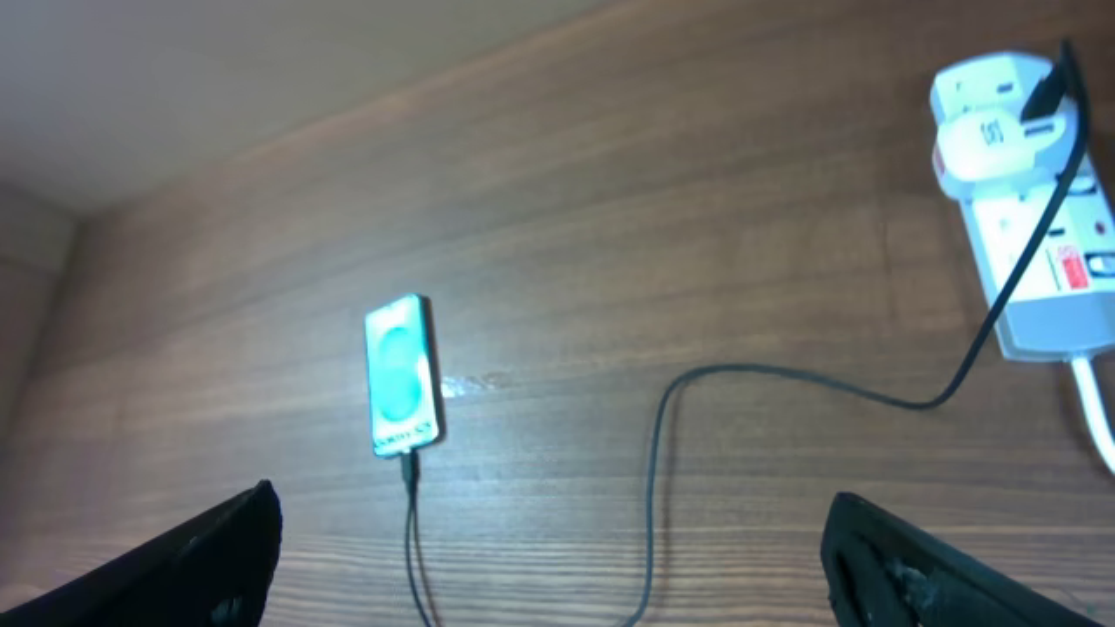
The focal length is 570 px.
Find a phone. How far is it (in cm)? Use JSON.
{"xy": [405, 382], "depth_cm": 52.2}
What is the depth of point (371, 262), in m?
0.598
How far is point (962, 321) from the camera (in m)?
0.358
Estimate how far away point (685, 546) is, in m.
0.383
